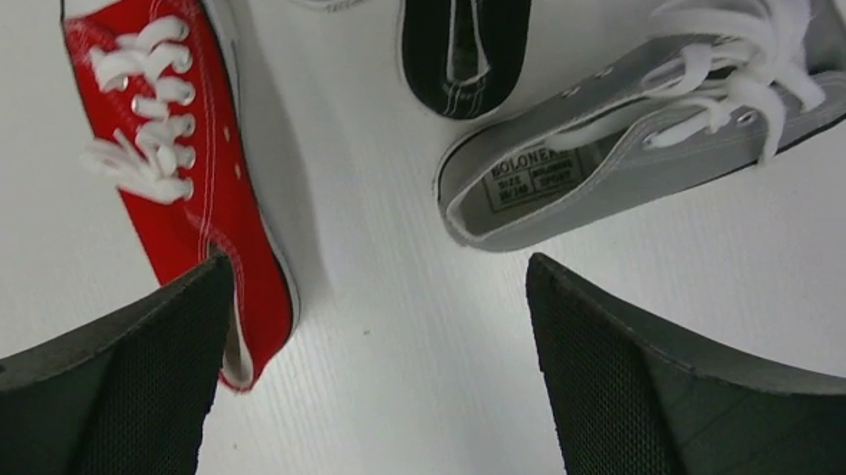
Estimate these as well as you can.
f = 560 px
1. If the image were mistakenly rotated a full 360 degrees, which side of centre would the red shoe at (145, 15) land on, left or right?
left
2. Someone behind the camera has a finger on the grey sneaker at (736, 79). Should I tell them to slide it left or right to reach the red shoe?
left
